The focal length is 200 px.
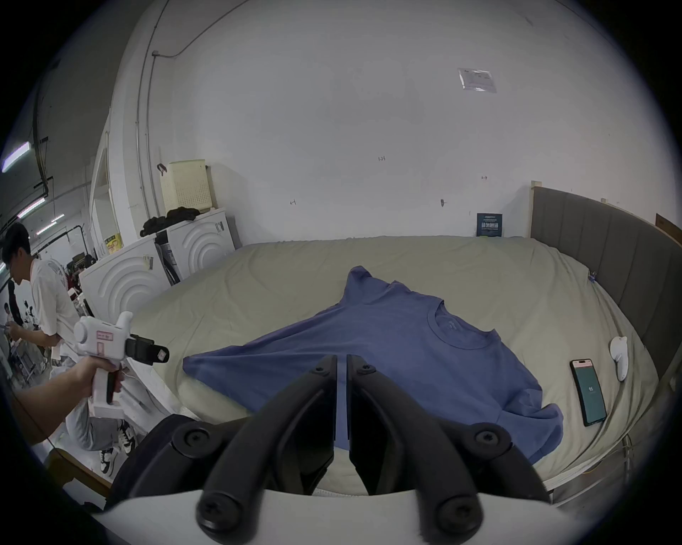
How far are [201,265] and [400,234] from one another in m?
1.379

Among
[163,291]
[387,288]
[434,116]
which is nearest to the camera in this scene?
[387,288]

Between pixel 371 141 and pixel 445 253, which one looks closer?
pixel 445 253

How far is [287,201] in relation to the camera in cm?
134.7

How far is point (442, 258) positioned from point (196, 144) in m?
2.247

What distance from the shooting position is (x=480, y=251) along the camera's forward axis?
2.465 ft

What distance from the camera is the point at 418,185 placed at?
1.049 m

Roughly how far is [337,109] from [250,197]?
0.928m

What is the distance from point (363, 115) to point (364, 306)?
3.610ft

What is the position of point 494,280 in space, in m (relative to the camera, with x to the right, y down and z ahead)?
(0.499, 0.025, 0.535)

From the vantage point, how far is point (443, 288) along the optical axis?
0.556 metres

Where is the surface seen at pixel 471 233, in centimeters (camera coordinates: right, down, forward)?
(80.2, -24.1, 105.8)

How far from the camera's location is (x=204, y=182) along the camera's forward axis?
136.0 centimetres

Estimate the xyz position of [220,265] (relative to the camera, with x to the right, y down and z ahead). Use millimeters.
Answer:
(-740, -47, 1093)

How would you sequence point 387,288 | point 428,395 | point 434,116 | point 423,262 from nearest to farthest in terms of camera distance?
point 428,395
point 387,288
point 423,262
point 434,116

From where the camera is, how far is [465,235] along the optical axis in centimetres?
107.7

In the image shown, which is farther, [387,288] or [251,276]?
[251,276]

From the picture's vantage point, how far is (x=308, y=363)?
38.1 cm

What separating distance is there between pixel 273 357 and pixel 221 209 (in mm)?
1442

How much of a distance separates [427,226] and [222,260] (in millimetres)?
1322

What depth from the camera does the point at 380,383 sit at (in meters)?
0.077

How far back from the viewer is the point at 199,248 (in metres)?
1.199
